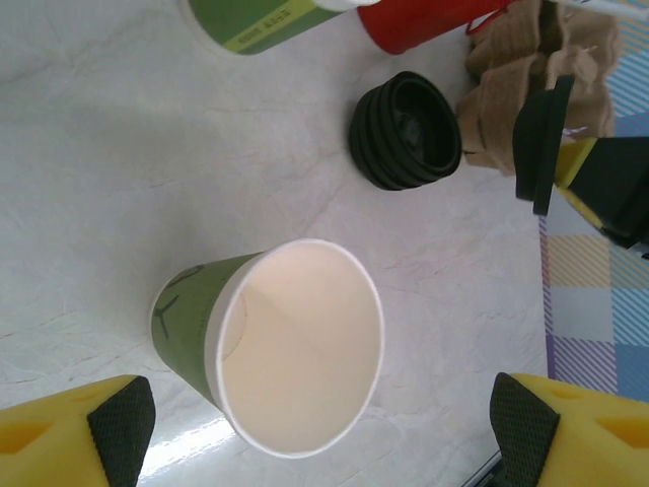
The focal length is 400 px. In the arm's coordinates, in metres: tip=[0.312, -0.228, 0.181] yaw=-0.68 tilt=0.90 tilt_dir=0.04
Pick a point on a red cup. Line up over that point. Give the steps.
Red cup: pixel (400, 24)
Going straight down, the gripper lands at: (202, 360)
Error right in the image ≈ 0.210 m
Error up in the image ≈ 0.247 m
Image right, in the arm's axes = (cos(yaw), sin(yaw)) = (cos(-0.68), sin(-0.68)) = (0.778, -0.629)
Image up, in the arm's axes = (-sin(yaw), cos(yaw)) = (0.629, 0.778)
Move = error right * image right + error up * image up = 0.210 * (0.778, -0.629) + 0.247 * (0.629, 0.778) = (0.319, 0.060) m
New position = tip + move = (0.312, -0.228) + (0.319, 0.060) = (0.631, -0.168) m
Length of the move = sqrt(0.319^2 + 0.060^2) = 0.325 m
Lined up before moving (within 0.02 m)? 0.325 >= 0.02, so no
